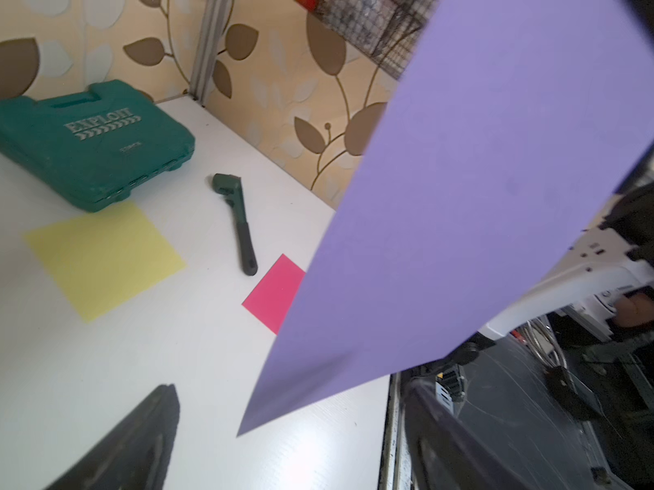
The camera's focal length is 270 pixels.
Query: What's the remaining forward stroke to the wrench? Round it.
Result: Roughly 41 centimetres ahead of the tips.
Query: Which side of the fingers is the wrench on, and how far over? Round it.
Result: Maybe 9 centimetres to the left.
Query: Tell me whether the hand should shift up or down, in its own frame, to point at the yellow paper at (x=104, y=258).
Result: Move the gripper down.
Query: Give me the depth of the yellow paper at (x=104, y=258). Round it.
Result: Close to 38 centimetres.
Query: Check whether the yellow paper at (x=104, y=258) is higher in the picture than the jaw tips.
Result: Yes.
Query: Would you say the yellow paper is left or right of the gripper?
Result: Should be left.
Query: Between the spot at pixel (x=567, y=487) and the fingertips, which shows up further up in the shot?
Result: The fingertips are further up in the shot.
